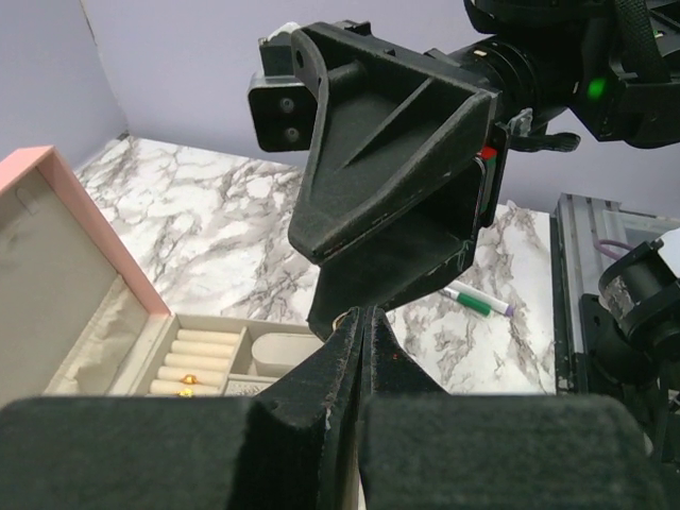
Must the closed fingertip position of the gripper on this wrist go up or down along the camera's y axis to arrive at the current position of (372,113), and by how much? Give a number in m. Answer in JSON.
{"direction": "up", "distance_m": 0.074}

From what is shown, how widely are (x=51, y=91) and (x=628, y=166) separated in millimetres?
839

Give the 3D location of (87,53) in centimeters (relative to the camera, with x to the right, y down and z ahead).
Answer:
(-38.4, -30.9, 74.8)

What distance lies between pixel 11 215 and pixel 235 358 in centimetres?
18.6

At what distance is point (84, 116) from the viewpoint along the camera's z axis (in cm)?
76.2

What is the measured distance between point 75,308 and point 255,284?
231 millimetres

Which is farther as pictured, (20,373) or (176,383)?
(176,383)

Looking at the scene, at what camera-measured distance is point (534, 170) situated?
26.78 inches

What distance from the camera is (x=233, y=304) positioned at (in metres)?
0.54

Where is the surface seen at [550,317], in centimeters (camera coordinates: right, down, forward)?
(25.0, 7.4, 52.0)

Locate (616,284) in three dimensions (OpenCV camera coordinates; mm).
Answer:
(252, 27, 393)

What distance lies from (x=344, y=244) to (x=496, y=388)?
15.02 inches

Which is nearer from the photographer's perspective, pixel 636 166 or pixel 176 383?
pixel 176 383

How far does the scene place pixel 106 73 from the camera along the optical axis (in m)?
0.79

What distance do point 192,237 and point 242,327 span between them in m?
0.25

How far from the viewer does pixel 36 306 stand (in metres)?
0.32

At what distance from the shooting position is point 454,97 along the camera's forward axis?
155 mm

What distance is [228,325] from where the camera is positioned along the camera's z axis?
424mm

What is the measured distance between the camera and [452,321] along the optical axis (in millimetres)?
518

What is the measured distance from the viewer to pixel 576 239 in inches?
24.38

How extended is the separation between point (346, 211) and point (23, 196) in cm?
27.0

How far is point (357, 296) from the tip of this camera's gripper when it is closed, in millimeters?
22

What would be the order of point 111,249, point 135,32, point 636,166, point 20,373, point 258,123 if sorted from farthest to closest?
point 135,32 > point 636,166 > point 111,249 > point 20,373 > point 258,123

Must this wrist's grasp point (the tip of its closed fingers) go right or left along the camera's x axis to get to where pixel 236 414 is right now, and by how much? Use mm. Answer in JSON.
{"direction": "left", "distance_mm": 16}

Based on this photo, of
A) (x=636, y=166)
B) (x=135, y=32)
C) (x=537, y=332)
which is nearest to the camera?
(x=537, y=332)

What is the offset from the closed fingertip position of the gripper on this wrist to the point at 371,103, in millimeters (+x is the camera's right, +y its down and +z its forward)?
(4, -79, 30)

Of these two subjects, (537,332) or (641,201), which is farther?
(641,201)
